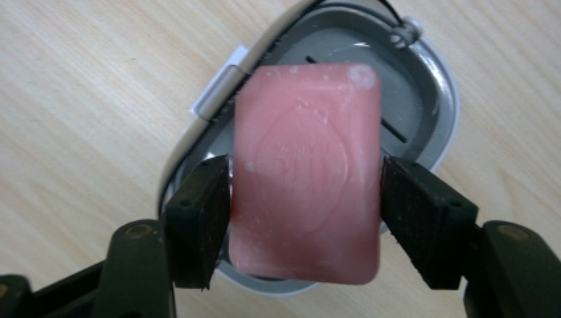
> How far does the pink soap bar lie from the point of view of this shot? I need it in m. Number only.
0.090
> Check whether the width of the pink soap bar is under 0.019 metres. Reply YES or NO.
NO
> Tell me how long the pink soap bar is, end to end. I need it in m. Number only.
0.069
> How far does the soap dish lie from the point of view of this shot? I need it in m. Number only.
0.139
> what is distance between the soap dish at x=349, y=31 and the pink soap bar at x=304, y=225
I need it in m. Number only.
0.100
